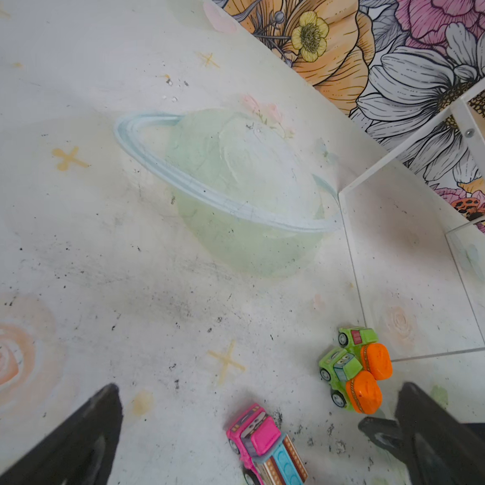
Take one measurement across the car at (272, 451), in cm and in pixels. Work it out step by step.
Physical span ≈ 3.7 cm
Edge pixels: (243, 467), (292, 442)
Span in pixels = sqrt((292 - 243)^2 + (467 - 442)^2) = 55 px
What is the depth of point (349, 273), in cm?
33.6
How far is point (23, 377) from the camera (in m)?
0.152
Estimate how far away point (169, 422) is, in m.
0.180
